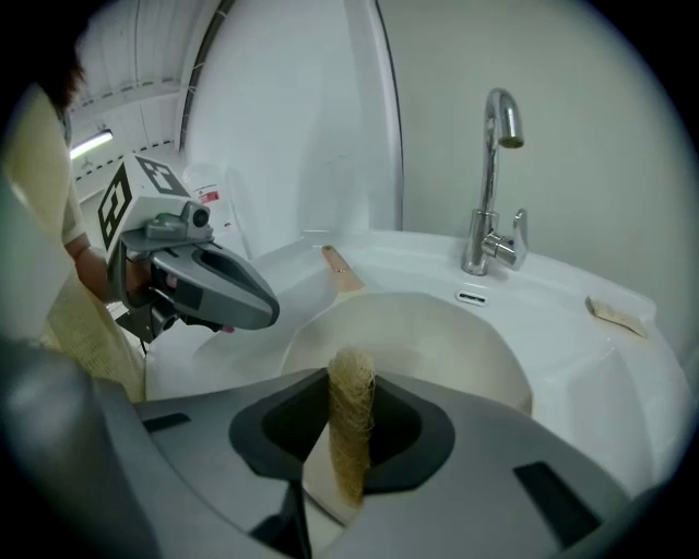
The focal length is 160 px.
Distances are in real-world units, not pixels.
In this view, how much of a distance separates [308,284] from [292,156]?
0.445 meters

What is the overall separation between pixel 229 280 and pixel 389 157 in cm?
51.3

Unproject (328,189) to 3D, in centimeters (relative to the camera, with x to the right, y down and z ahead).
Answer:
(-5.6, -26.8, 43.4)

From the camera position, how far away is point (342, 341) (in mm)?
270

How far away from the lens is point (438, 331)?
261 mm

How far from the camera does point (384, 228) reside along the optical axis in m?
0.476

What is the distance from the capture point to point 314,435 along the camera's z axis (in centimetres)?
7.7

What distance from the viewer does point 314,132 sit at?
1.200 ft

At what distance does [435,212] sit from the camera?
0.421 m

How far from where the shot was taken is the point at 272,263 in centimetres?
43.6

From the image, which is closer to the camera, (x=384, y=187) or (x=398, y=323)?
(x=398, y=323)

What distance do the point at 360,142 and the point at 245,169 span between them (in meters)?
0.669

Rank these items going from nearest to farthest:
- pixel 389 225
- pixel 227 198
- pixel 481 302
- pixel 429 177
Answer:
pixel 481 302
pixel 429 177
pixel 389 225
pixel 227 198

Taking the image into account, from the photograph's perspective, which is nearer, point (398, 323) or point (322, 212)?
point (398, 323)

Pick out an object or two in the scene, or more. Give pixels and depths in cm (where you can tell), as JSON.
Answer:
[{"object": "pan", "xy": [404, 334], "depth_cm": 29.0}, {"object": "yellowish fibre scrubber", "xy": [351, 427]}]

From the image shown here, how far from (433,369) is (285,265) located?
1.314 feet

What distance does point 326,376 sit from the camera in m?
0.093

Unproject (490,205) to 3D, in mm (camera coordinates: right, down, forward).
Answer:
(220, -119, 193)
